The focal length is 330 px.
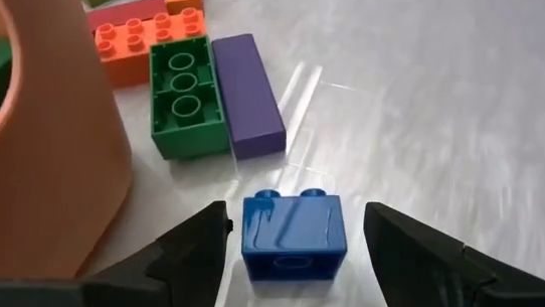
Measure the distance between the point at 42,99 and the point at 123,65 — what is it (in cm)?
10.6

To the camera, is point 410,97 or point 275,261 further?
point 410,97

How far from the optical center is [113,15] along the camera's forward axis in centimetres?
20.4

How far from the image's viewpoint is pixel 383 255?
0.299ft

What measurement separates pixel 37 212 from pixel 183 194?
6.5cm

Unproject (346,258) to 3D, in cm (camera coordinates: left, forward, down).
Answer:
(-2.9, 12.7, 4.1)

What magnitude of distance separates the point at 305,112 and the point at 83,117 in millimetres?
107

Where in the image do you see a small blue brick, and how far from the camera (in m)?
(292, 236), 0.104 m

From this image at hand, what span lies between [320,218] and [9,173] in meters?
0.086

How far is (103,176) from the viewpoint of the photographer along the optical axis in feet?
0.370

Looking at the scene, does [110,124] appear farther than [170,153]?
No

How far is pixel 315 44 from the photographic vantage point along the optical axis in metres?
0.205

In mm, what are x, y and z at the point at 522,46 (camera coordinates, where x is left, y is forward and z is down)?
(-147, 198, -63)

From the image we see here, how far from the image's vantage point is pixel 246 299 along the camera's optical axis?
11.9cm

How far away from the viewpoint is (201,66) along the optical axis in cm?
16.8

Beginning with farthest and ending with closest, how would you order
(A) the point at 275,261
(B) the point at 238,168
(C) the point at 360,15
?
(C) the point at 360,15 → (B) the point at 238,168 → (A) the point at 275,261

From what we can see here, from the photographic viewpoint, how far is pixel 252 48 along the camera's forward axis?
0.586 ft

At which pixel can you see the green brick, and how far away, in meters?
[185,95], 0.153 meters

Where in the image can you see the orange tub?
[24,149]

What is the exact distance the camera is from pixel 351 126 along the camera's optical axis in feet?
0.546
